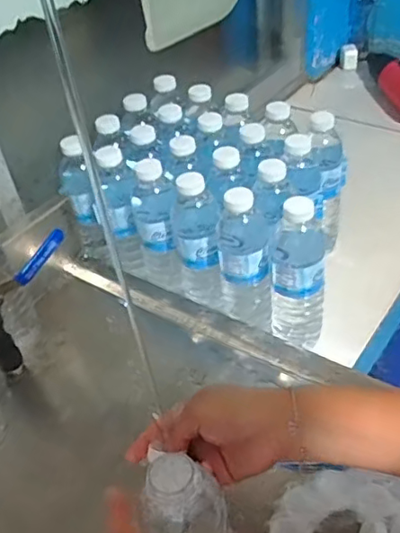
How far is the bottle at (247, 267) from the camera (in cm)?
64.6
